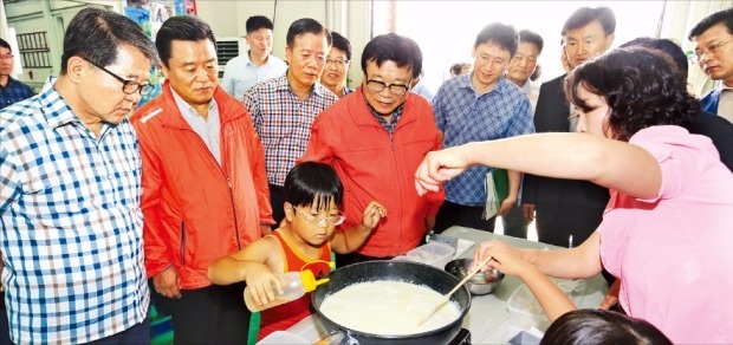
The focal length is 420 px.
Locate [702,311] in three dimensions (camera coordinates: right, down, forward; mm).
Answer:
(691, 286, 867)

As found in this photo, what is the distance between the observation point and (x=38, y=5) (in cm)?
305

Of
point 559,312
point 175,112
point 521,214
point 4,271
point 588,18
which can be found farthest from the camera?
point 521,214

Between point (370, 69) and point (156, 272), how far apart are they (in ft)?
3.72

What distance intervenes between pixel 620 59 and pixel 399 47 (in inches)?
35.8

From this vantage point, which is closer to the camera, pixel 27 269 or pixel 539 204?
pixel 27 269

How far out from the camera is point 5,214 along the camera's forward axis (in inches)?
43.8

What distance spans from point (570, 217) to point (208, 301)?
1996 mm

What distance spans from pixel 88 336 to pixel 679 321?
1.52 metres

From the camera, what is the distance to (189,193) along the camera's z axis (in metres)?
1.59

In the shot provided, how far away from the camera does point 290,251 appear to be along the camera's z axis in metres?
1.53

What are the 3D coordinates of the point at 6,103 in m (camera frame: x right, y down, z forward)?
(-2.52, -0.48, 2.95)

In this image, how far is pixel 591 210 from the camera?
2.38m

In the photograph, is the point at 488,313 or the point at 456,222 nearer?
the point at 488,313

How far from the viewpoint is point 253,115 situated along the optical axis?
8.32ft

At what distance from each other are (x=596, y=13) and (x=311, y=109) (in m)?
1.68

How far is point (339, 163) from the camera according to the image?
5.95ft

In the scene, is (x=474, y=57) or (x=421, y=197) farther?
(x=474, y=57)

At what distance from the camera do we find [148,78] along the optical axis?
50.1 inches

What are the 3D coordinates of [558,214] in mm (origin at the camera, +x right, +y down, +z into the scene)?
(1145, 250, 2514)

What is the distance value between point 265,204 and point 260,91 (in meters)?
0.86

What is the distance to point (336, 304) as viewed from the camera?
3.76 feet

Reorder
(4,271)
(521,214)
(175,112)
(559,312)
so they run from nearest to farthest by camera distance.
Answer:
1. (559,312)
2. (4,271)
3. (175,112)
4. (521,214)
